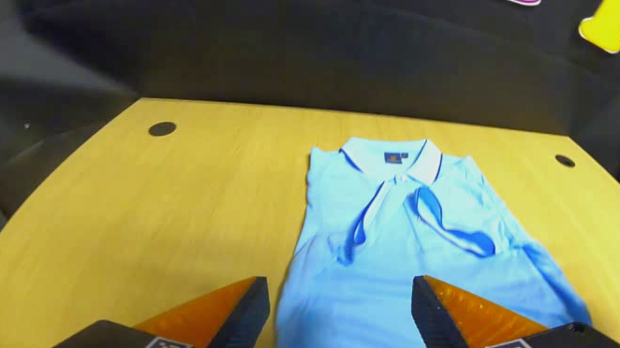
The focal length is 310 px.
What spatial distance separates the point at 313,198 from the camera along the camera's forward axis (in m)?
0.372

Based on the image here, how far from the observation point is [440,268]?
286 millimetres

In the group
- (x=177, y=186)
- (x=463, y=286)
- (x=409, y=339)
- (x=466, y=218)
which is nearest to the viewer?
(x=409, y=339)

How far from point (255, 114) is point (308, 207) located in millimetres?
290

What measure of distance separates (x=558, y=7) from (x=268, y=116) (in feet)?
2.024

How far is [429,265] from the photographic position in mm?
291

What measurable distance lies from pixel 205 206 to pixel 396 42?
411 millimetres

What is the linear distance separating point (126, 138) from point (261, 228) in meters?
0.336

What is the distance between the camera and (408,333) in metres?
0.225

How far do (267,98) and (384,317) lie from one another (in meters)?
0.487

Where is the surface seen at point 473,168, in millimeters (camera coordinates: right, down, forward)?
(261, -5, 429)

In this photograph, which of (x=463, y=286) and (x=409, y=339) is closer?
(x=409, y=339)

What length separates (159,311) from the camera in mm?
231

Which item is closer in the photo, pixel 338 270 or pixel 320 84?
pixel 338 270

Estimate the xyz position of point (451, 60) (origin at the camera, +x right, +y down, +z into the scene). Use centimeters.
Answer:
(24.9, -22.7, 45.2)

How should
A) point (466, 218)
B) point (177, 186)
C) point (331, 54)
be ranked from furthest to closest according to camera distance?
point (331, 54) → point (177, 186) → point (466, 218)

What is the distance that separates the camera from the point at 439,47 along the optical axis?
43.4cm

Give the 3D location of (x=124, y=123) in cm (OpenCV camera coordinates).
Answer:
(-37.3, -10.1, 50.6)

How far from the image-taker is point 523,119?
54.1 centimetres

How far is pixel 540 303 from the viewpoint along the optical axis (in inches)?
8.95

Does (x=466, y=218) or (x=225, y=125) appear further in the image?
(x=225, y=125)

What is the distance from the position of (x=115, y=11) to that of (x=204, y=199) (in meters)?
0.430

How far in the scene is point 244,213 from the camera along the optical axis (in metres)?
0.350
